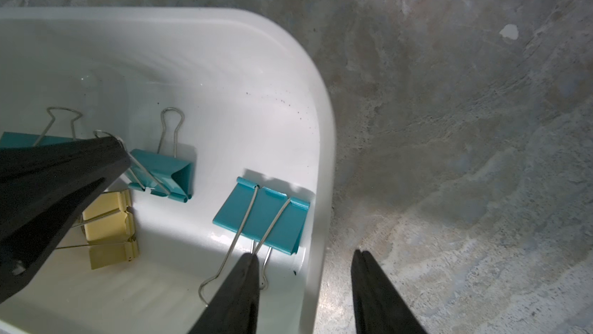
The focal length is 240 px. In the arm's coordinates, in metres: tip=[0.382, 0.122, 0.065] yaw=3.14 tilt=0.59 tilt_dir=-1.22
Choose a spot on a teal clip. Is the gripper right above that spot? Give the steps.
Teal clip: at (283, 238)
Where the gripper would land: (298, 303)
Offset right in the image ~ -0.021 m
Offset up in the image ~ 0.013 m
Image right, in the arm's axes = (cos(yaw), sin(yaw)) = (cos(3.14), sin(3.14)) = (-1.000, 0.002)
Image up, in the arm's axes = (-sin(yaw), cos(yaw)) = (-0.002, -1.000)
Move = offset right * image right + offset up * image up = -0.021 * (-1.000, 0.002) + 0.013 * (-0.002, -1.000) = (0.021, -0.013) m
Target = tip + move = (0.382, 0.122) + (0.021, -0.013) = (0.403, 0.109) m
Distance to move = sqrt(0.021**2 + (-0.013)**2) = 0.025 m
Lined up (within 0.02 m)? 0.025 >= 0.02, so no
